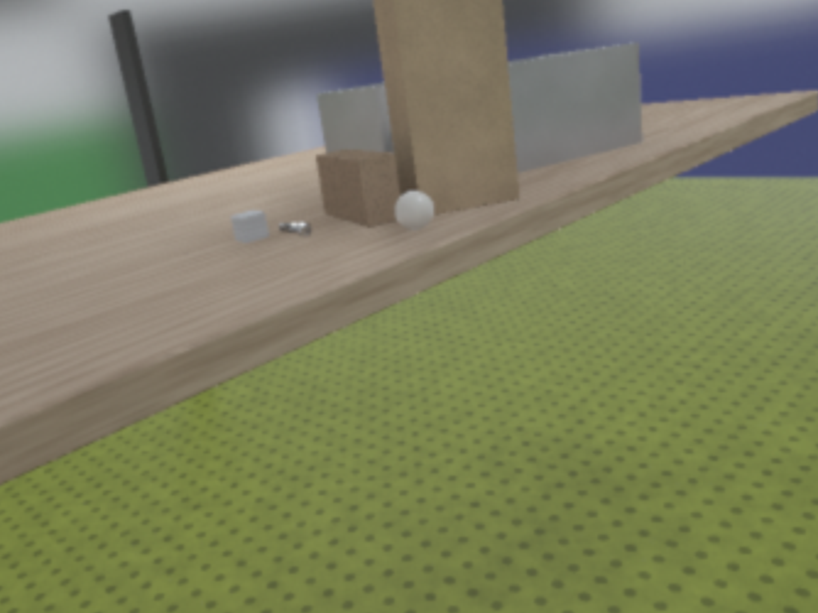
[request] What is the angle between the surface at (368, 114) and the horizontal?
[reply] 90°
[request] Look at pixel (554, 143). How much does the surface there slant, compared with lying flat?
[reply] 90°
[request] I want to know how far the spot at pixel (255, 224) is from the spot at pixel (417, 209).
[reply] 0.156 metres
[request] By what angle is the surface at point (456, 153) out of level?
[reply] 90°
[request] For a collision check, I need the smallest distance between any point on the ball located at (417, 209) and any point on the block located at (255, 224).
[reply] 0.127 metres
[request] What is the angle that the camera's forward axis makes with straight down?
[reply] 71°
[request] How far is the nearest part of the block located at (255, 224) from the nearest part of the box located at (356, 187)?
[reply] 0.072 metres
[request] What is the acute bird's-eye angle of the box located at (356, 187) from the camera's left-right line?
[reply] 63°
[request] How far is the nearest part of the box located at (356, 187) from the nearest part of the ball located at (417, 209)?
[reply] 0.031 metres
